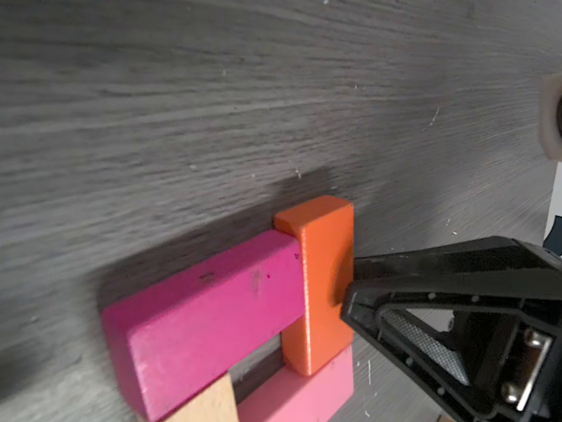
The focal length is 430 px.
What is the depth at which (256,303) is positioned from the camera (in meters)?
0.136

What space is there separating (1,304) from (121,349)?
2.8 cm

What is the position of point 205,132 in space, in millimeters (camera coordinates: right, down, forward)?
(-20, -21, 129)

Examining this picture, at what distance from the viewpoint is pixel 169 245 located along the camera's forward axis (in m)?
0.128

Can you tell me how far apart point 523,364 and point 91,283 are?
0.136m

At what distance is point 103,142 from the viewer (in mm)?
110

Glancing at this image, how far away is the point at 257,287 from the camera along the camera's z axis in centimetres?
13.5

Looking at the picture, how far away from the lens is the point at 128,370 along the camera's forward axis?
116 millimetres

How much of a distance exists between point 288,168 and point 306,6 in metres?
0.051

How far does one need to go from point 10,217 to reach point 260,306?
6.9 centimetres

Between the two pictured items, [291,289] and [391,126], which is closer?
[291,289]

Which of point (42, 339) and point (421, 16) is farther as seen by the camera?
point (421, 16)

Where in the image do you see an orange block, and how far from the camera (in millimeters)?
(321, 287), 158 millimeters

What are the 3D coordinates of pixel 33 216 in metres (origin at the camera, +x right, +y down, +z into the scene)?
(-0.053, 0.001, 0.103)

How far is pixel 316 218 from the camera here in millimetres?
149

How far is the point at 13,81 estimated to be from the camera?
9.5cm

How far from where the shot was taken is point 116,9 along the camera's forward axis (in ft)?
0.348

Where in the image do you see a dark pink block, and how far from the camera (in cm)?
[204, 319], 12.3 cm

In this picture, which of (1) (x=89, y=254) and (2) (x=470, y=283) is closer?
(1) (x=89, y=254)
